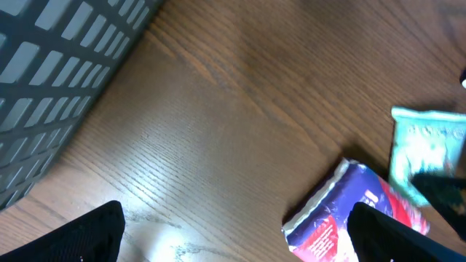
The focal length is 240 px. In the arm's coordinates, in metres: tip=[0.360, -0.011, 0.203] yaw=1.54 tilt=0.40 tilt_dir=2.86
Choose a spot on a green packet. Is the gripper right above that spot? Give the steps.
Green packet: pixel (429, 130)
Where the gripper would land: (216, 146)
Error right in the picture ≈ 0.286 m
Error up in the picture ≈ 0.022 m
Picture right, in the arm's axes = (cos(yaw), sin(yaw)) = (cos(1.54), sin(1.54)) = (0.031, 1.000)
Picture up, in the arm's axes = (-sin(yaw), cos(yaw)) = (-1.000, 0.031)
Move = error right × picture right + error up × picture up = 0.286 × (0.031, 1.000) + 0.022 × (-1.000, 0.031) = (-0.013, 0.287) m
New position = tip + move = (0.360, -0.011) + (-0.013, 0.287) = (0.347, 0.276) m
Length of the move = √((-0.013)² + 0.287²) = 0.287 m
Lined up (within 0.02 m)? 0.287 ≥ 0.02, so no
